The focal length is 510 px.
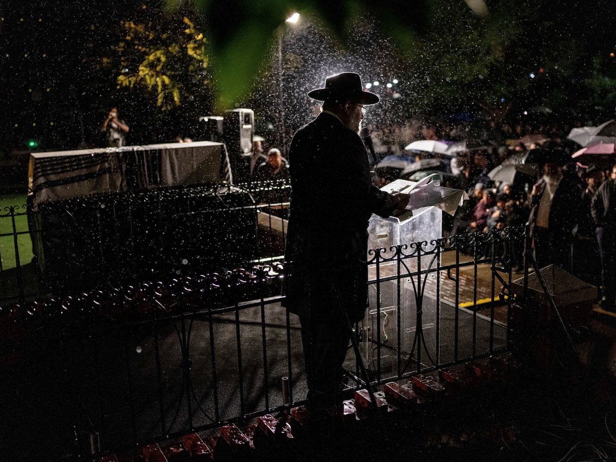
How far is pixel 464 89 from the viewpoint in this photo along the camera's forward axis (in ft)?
72.1

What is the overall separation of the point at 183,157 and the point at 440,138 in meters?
16.3

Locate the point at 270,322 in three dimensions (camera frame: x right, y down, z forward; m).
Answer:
(-0.43, 1.06, 5.85)

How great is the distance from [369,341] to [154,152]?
4928 millimetres

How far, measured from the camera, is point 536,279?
166 inches

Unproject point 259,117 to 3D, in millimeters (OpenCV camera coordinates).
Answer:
(-2008, -4753, 21233)

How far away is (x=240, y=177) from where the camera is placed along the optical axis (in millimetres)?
12408

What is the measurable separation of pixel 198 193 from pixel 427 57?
14.7m

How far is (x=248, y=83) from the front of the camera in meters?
15.1

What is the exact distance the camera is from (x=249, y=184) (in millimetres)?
8679

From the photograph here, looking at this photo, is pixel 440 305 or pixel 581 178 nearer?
pixel 440 305

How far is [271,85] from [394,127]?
336 inches

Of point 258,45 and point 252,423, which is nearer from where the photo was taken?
point 252,423

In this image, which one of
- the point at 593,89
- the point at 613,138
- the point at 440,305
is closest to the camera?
the point at 440,305

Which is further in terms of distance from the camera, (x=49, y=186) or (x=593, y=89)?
(x=593, y=89)

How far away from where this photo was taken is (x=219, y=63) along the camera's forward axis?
511 inches

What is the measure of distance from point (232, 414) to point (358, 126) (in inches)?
93.5

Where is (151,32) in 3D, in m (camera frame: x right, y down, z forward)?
(-3.73, -4.72, 12.07)

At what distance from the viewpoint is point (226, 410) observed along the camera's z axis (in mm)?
3986

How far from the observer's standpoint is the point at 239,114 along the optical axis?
36.6ft

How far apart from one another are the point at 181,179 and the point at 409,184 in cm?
526

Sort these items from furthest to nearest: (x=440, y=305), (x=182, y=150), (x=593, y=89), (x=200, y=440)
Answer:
(x=593, y=89) > (x=182, y=150) > (x=440, y=305) > (x=200, y=440)

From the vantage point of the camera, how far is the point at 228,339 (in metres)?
5.39
